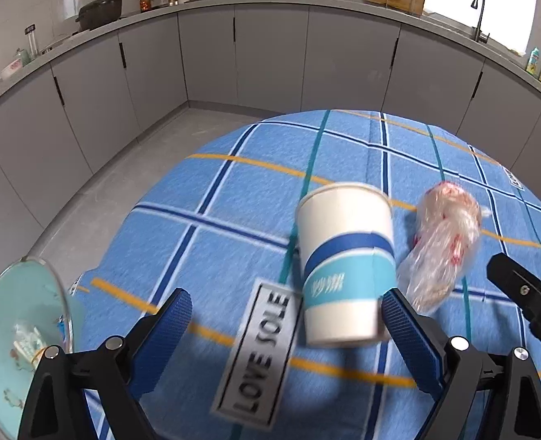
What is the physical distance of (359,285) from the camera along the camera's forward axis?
11.3cm

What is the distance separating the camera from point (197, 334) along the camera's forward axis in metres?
0.143

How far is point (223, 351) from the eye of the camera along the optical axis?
0.453ft

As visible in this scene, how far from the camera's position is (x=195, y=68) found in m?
1.344

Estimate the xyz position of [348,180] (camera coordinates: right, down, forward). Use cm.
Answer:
(7.5, -3.8, 23.5)

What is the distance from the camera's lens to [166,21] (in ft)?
3.376

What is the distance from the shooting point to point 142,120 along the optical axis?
126.6 centimetres

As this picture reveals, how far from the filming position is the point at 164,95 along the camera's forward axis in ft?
4.388

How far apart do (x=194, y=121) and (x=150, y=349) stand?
164.2cm

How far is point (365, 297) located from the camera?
0.110 meters

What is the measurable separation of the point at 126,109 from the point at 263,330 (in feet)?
4.627

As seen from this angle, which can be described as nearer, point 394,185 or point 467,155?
point 394,185

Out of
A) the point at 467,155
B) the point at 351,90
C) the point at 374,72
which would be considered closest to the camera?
the point at 467,155

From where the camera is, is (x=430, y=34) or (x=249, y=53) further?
(x=249, y=53)

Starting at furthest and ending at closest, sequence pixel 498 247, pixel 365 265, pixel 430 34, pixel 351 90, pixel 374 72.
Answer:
1. pixel 351 90
2. pixel 374 72
3. pixel 430 34
4. pixel 498 247
5. pixel 365 265

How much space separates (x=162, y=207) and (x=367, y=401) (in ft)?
0.700

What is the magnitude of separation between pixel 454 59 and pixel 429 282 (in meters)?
1.195

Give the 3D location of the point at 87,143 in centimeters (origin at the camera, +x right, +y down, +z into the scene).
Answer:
(-90.9, -37.4, 96.6)

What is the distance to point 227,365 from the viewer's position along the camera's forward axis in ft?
0.435

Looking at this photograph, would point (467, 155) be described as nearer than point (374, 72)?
Yes

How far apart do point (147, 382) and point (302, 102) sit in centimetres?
141.7

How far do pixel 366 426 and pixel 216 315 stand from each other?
0.392ft

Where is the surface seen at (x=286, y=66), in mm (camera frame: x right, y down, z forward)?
(72, -801, 1149)
